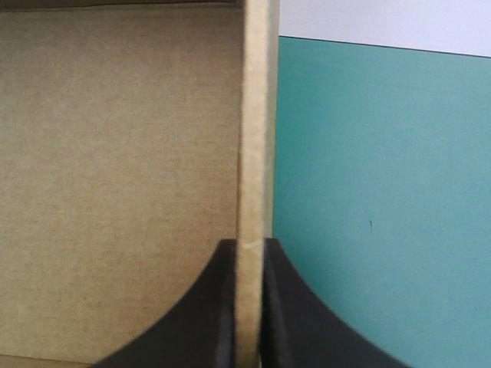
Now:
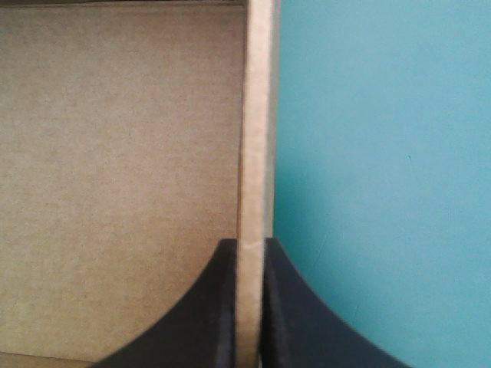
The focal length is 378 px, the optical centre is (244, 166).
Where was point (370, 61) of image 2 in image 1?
[347, 140]
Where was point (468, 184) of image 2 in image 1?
[407, 252]
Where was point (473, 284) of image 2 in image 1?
[396, 338]
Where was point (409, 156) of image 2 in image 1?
[363, 221]
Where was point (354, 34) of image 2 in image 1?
[338, 117]
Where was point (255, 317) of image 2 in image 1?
moved
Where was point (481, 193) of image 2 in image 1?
[416, 262]
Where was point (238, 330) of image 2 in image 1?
moved
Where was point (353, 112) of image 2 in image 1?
[326, 178]
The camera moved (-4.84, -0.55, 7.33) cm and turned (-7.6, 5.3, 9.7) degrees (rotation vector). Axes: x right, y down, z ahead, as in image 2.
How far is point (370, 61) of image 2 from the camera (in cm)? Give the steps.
Same point in image 1: (347, 140)
Lens distortion: small
Corrected for the turn = (347, 140) rotated by (7.6, -5.3, -9.7) degrees = (302, 76)
Parallax in x = 302 - 370 = -68 px
Pixels from centre = 302 - 244 = 58 px
Depth = (focal length * move right - pixels from centre * move ahead) / parallax = (378 * (-4.84) - 58 * 7.33) / (-68) = (-1829.52 - 425.14) / (-68) = -2254.66 / (-68) = 33.2 cm
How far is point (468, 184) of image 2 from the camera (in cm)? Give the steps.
Same point in image 1: (407, 252)
Lens distortion: small
Corrected for the turn = (407, 252) rotated by (7.6, -5.3, -9.7) degrees = (372, 174)
Parallax in x = 372 - 468 = -96 px
Pixels from centre = 372 - 244 = 128 px
Depth = (focal length * move right - pixels from centre * move ahead) / parallax = (378 * (-4.84) - 128 * 7.33) / (-96) = (-1829.52 - 938.24) / (-96) = -2767.76 / (-96) = 28.8 cm
